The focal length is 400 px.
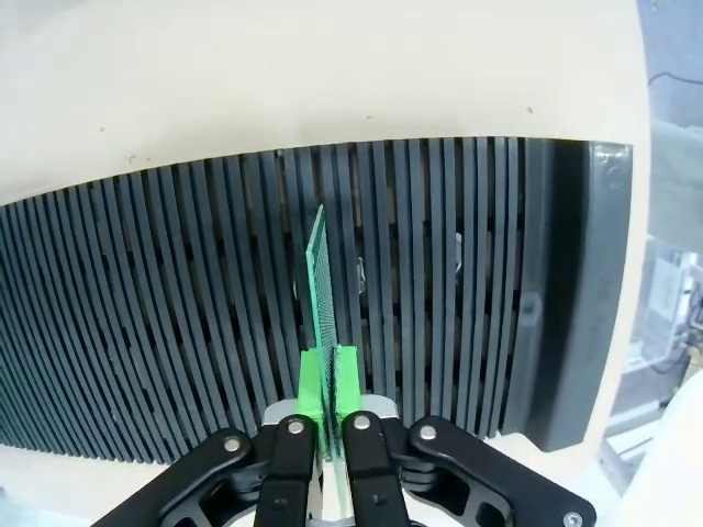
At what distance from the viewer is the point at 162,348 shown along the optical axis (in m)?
0.187

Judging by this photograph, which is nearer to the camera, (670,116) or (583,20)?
(583,20)

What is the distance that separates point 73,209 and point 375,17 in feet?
0.574

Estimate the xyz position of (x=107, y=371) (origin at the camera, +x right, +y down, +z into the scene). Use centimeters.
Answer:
(-14.0, 5.7, 19.1)

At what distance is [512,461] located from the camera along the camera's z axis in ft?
0.281

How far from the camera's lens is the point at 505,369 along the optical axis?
0.664 feet

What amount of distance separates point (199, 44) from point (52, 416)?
0.249 m

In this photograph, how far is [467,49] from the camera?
0.171 meters

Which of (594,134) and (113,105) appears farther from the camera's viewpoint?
(594,134)

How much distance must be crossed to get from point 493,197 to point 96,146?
20.4 cm

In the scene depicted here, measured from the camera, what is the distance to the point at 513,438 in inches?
10.06

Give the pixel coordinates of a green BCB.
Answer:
[320, 306]

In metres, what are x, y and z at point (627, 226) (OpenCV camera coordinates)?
(0.131, -0.022, 0.158)

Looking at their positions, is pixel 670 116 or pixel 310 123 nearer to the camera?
pixel 310 123

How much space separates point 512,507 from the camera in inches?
2.85

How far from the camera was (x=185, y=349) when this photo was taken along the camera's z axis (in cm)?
19.2

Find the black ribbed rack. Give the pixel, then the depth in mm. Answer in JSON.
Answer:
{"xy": [439, 275], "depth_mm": 184}

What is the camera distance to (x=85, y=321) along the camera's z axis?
7.14 inches

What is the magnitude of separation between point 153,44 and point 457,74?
0.503ft
